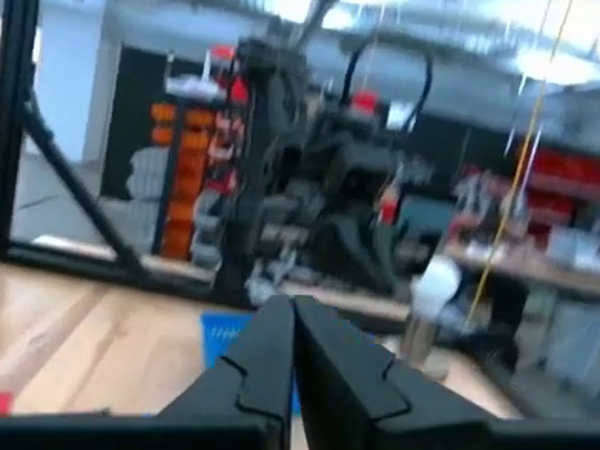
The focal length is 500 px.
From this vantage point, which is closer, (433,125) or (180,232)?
(180,232)

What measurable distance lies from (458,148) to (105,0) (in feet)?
10.61

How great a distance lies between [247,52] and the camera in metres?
0.69

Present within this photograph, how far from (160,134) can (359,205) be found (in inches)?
94.70

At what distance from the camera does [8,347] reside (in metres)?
0.47

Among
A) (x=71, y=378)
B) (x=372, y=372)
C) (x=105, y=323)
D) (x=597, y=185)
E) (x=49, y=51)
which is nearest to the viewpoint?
(x=372, y=372)

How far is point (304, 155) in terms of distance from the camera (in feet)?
1.70

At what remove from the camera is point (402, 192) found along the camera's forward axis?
2258 mm

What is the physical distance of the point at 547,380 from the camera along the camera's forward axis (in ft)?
9.59

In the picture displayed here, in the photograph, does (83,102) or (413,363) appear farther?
(83,102)

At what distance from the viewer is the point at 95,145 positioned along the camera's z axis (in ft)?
14.50

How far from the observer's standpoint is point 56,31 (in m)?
4.22

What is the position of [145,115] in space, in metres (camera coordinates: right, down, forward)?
(-1.146, -0.805, 3.581)

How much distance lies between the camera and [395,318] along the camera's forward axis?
80.1cm

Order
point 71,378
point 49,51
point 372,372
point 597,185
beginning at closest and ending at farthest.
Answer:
point 372,372, point 71,378, point 597,185, point 49,51

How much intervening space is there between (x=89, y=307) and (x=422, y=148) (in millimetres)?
3595

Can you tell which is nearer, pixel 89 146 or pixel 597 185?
pixel 597 185

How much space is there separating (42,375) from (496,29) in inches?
179.62

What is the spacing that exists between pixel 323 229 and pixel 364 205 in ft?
0.18

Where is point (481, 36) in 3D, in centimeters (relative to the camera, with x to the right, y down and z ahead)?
(146.3, -154.4, 427.4)

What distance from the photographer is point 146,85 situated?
140.99 inches

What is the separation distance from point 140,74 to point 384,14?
2.09 m

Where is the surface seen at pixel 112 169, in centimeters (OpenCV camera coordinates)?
(-140.4, -41.5, 360.3)
